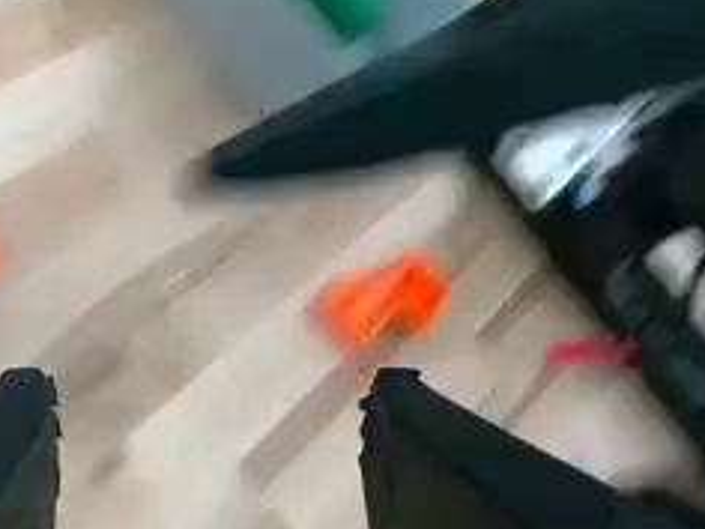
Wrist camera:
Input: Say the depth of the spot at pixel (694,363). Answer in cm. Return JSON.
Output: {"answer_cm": 69.0}
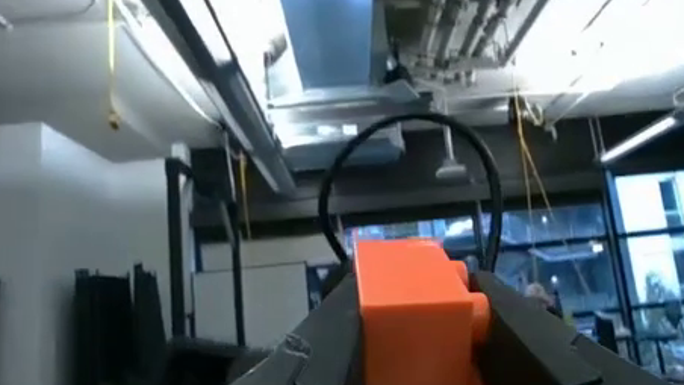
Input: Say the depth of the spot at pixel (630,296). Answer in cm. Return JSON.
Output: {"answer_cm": 465.3}
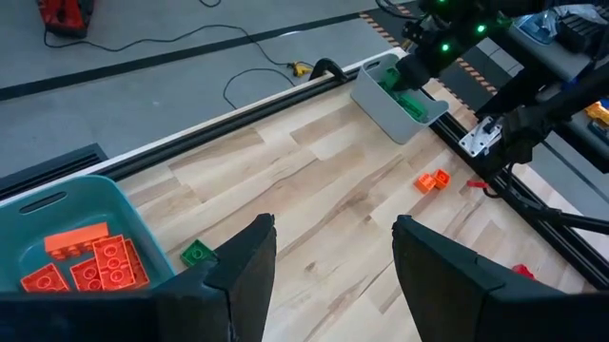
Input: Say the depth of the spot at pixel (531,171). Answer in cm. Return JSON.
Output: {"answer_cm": 77.9}
